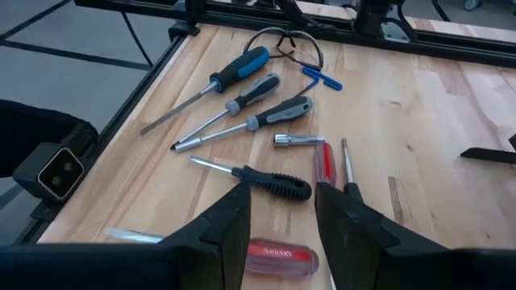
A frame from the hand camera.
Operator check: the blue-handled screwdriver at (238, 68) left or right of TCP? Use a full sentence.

For alignment with the blue-handled screwdriver at (238, 68), the direction of travel is left.

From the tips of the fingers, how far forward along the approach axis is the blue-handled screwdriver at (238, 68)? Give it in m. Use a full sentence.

Along the tool axis, the blue-handled screwdriver at (238, 68) sits beyond the tool tip by 0.335 meters.

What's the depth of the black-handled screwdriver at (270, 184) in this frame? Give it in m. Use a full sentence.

The depth of the black-handled screwdriver at (270, 184) is 0.292 meters.

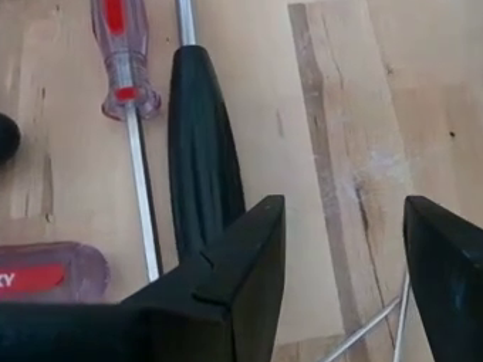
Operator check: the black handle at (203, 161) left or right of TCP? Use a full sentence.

For alignment with the black handle at (203, 161), the direction of travel is left.

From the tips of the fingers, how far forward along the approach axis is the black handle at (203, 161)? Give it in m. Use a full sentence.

Along the tool axis, the black handle at (203, 161) sits beyond the tool tip by 0.073 meters.

